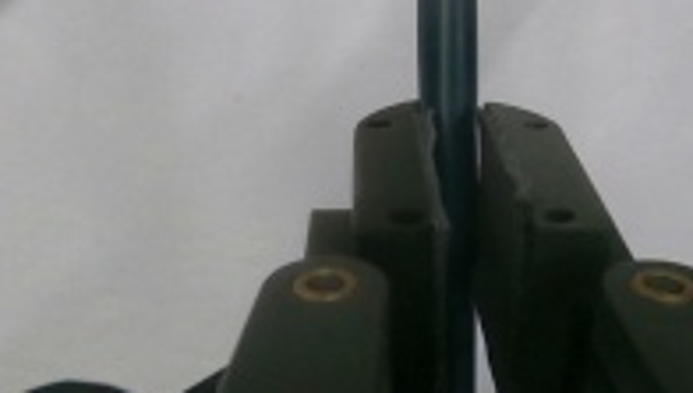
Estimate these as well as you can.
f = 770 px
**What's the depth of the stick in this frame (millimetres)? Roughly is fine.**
98

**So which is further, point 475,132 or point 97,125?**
point 97,125

